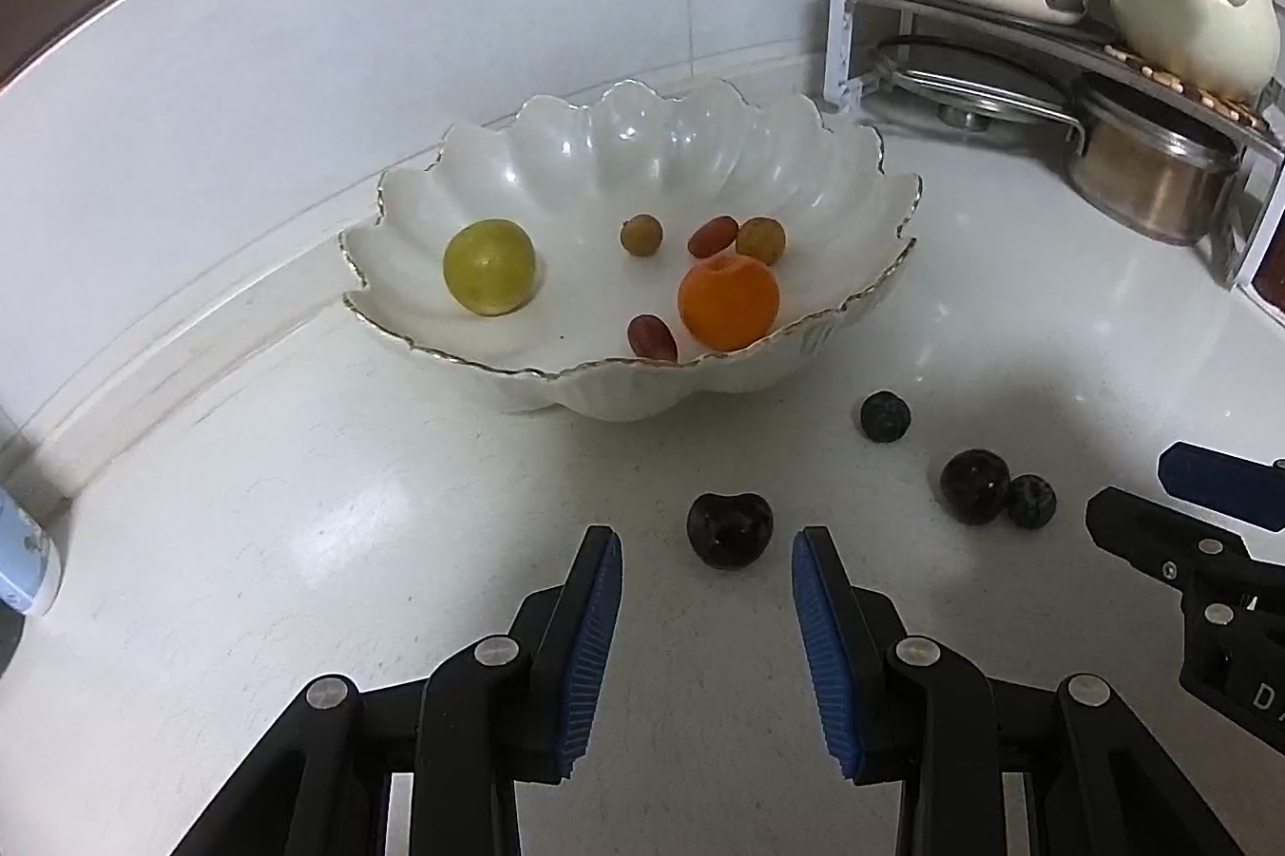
**Suppose the camera faces due south. Is the blueberry on the west or east side of the yellow-green round fruit @ column 488, row 269?**
West

**Which side of the photo, bottom or top, should a crop start from so that the dark plum disappears before the yellow-green round fruit @ column 488, row 269?**
Bottom

**Sliding the blueberry straight sideways out of the frame, which way is the shorter trip, right or left?**
Right

